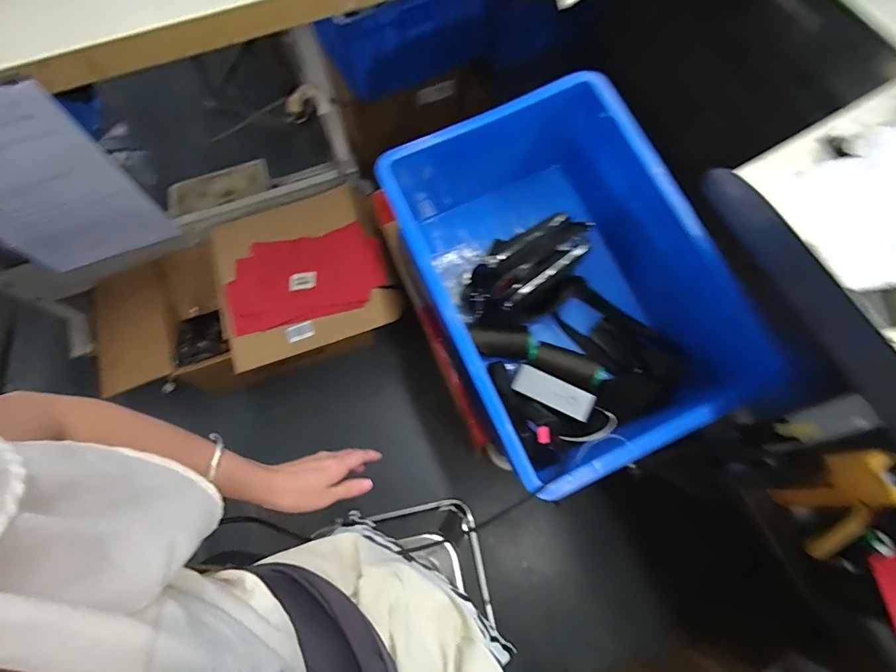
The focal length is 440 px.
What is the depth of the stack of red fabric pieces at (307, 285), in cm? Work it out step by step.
Opposite edges: (224, 295), (383, 258)
Actual span ≈ 33.6 cm
Span in pixels = √((383 - 224)² + (295 - 258)²) = 163 px
Depth = focal length × actual span / span in pixels = 440 × 33.6 / 163 = 90.7 cm
